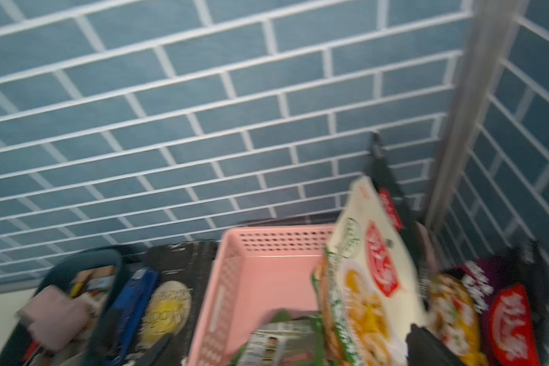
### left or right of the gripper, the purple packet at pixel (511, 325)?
Should be right.

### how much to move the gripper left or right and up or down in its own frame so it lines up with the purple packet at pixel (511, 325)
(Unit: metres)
Move the gripper 0.219 metres right and 0.141 metres down.

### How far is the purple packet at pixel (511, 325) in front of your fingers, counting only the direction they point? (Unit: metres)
It's 0.118 metres.

